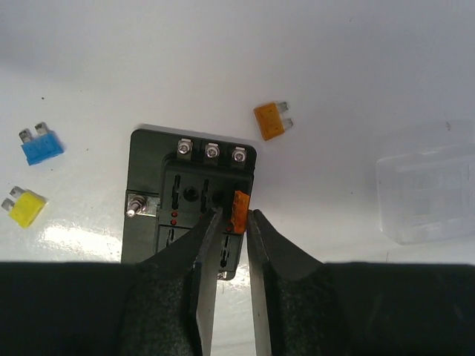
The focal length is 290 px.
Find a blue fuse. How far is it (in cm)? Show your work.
Pixel: (41, 147)
Opposite edges: (23, 149), (55, 136)
Span in pixels = √((55 − 23)² + (149 − 136)²) = 35 px
Real span ≈ 2.0 cm
Distance from the camera = focal length × real span ÷ span in pixels = 290 × 2.0 ÷ 35 = 16.6 cm
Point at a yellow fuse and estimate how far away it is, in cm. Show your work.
Pixel: (24, 211)
Opposite edges: (12, 219), (31, 193)
Span in pixels = √((31 − 12)² + (219 − 193)²) = 32 px
Real span ≈ 1.9 cm
Distance from the camera = focal length × real span ÷ span in pixels = 290 × 1.9 ÷ 32 = 17.2 cm
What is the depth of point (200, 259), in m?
0.083
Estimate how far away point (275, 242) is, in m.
0.097
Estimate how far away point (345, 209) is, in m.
0.179
